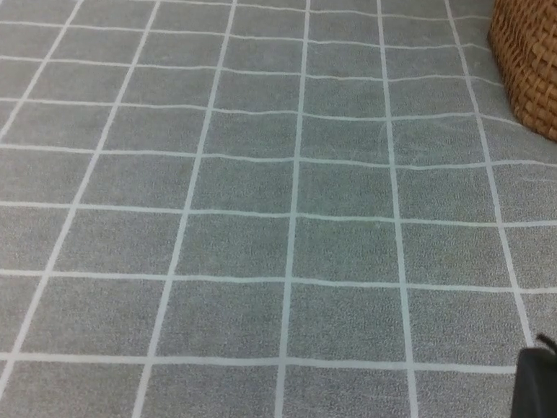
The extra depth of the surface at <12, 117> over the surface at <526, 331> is 10.1 centimeters.
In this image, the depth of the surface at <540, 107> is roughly 33.3 centimeters.
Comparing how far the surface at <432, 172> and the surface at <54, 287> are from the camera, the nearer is the surface at <54, 287>.
